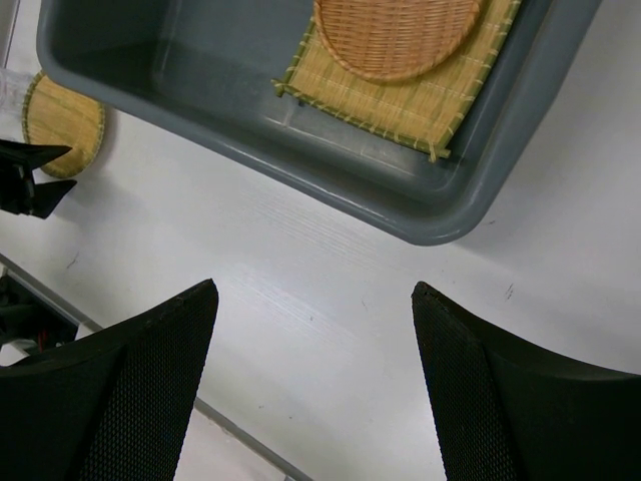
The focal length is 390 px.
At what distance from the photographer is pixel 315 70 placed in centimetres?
45.5

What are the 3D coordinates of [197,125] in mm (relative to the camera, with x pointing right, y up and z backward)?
(-124, 106, -371)

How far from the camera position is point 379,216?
0.312 m

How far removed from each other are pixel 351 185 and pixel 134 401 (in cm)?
27.8

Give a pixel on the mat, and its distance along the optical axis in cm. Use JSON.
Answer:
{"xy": [441, 105], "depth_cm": 40.9}

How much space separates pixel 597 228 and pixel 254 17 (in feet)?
1.514

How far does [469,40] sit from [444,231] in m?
0.225

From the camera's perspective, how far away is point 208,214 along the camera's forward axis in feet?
1.781

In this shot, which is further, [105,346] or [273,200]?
[273,200]

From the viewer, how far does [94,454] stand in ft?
0.242

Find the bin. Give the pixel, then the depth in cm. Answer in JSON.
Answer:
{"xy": [199, 70], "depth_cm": 52.3}

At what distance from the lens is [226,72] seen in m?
0.510

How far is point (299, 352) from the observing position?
506mm

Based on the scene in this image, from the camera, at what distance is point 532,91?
0.264m

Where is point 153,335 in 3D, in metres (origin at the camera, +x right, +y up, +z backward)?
(-0.043, -0.024, -0.096)

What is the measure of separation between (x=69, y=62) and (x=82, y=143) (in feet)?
0.631

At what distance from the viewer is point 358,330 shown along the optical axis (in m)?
0.477

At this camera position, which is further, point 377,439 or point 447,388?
point 377,439

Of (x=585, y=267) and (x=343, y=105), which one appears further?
(x=343, y=105)
